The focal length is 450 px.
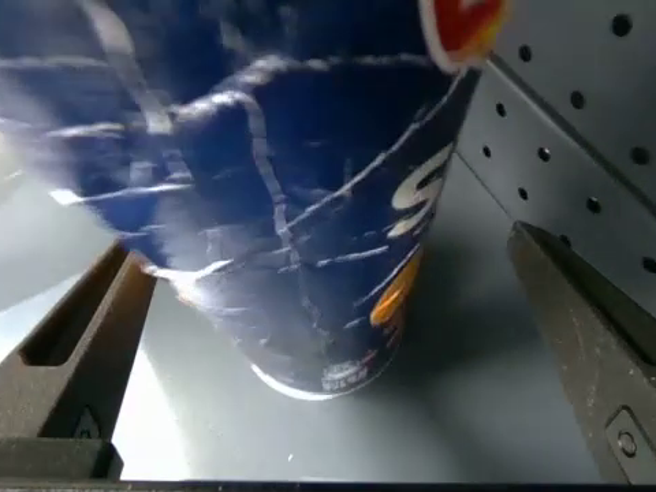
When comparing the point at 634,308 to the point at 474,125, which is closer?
the point at 634,308

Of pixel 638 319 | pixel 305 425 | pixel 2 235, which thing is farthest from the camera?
pixel 2 235

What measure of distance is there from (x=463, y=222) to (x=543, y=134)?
0.167 feet

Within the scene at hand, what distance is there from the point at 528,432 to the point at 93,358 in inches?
5.93

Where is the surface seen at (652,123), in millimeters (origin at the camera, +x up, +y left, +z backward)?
(35, -94, -132)

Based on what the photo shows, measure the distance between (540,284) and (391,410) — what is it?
0.09 m

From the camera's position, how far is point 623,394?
79 mm

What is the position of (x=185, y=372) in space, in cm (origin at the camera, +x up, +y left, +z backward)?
(-5.5, 6.2, -19.1)

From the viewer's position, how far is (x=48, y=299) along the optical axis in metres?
0.22

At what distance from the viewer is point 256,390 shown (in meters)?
0.18

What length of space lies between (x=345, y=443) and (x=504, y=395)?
6.3 centimetres

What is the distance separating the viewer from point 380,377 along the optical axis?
179 millimetres

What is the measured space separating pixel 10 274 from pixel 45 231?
29 mm

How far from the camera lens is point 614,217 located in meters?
0.16

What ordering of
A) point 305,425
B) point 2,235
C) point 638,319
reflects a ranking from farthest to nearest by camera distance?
point 2,235
point 305,425
point 638,319

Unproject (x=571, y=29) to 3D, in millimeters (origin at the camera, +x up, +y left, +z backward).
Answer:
(68, -76, -141)

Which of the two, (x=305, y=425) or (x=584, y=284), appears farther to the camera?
(x=305, y=425)

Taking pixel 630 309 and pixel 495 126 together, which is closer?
pixel 630 309

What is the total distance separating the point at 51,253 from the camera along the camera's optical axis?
0.23 meters

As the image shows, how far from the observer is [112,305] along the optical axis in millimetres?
86

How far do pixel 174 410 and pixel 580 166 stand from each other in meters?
0.18

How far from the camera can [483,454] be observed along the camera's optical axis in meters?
0.16

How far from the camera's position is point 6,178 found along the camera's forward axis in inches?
10.52
